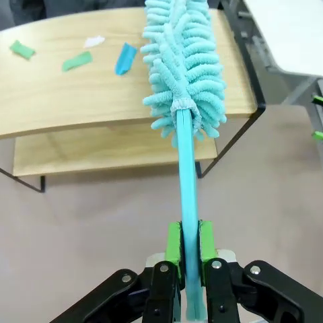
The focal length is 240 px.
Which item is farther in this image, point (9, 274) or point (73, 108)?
point (9, 274)

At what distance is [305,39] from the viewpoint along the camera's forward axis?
842 millimetres

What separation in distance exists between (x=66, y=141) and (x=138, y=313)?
39.6 cm

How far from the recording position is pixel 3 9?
1.99 meters

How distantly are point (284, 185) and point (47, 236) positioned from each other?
0.64 meters

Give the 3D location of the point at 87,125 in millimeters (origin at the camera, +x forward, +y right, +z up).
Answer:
(268, -85, 41)

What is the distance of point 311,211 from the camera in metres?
0.60

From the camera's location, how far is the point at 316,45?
834 mm

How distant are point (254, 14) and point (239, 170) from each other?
708 millimetres

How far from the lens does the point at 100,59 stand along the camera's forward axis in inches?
11.37

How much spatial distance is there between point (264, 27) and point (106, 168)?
2.833ft

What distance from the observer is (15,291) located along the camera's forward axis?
48.3 cm

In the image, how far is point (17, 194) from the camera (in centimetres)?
56.0

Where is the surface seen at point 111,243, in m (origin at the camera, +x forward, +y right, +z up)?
(0.544, -0.117, -0.192)

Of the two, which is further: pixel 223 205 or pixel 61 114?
pixel 223 205

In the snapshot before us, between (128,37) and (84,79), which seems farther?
(128,37)

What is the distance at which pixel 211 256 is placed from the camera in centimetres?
11.1

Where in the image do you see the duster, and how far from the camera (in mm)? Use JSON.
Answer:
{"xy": [184, 67], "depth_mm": 148}
